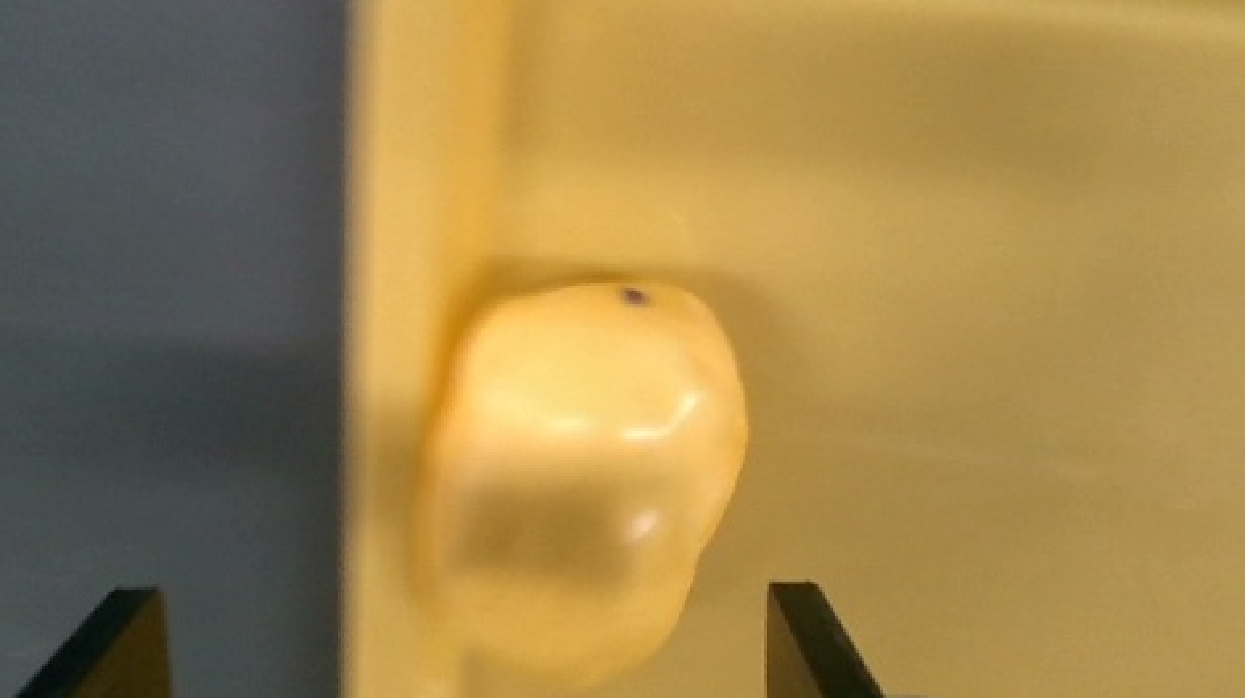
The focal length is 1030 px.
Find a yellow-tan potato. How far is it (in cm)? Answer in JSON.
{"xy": [590, 474], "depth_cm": 19.3}
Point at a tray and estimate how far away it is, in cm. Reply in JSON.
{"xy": [1003, 152], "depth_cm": 21.5}
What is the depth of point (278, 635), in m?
0.274
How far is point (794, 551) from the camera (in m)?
0.254
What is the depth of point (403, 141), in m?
0.192
